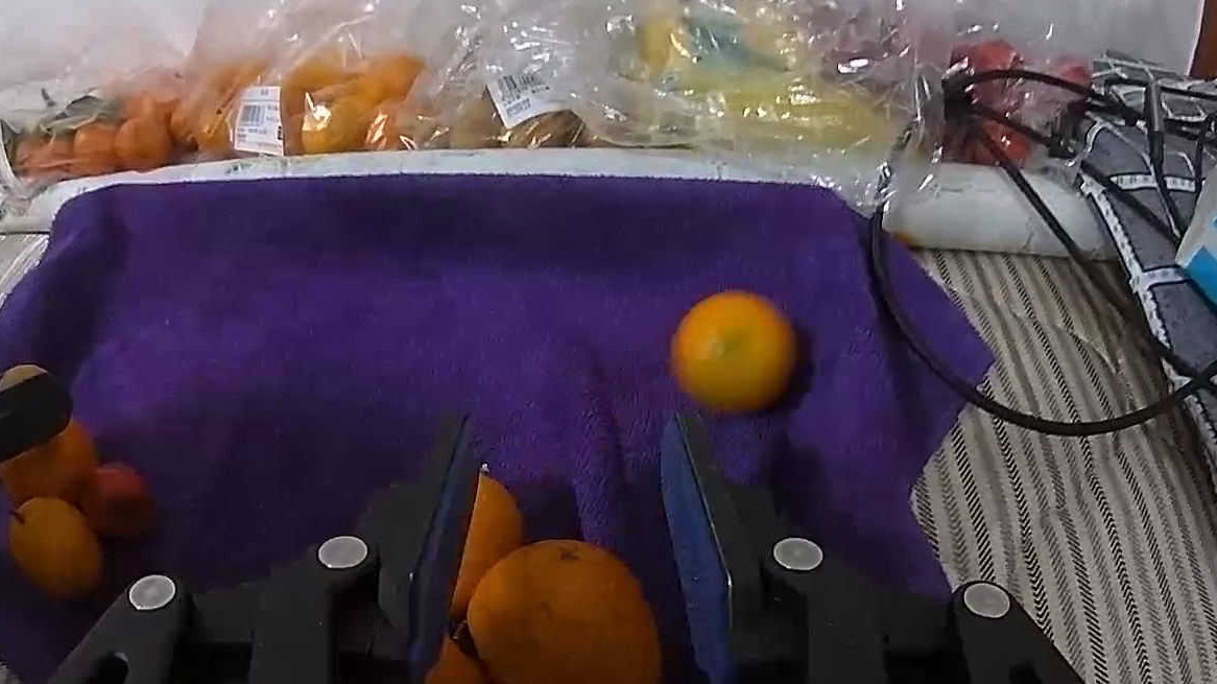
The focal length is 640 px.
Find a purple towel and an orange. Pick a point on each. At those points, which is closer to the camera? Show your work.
Purple towel: at (270, 347), depth ≈ 21.8 cm
Orange: at (734, 342), depth ≈ 16.5 cm
Compare the depths: 16.5 < 21.8
Answer: orange
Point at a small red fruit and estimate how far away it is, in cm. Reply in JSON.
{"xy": [119, 506], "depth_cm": 15.3}
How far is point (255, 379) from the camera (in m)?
0.21
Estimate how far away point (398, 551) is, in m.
0.08
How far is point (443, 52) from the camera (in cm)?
30.7
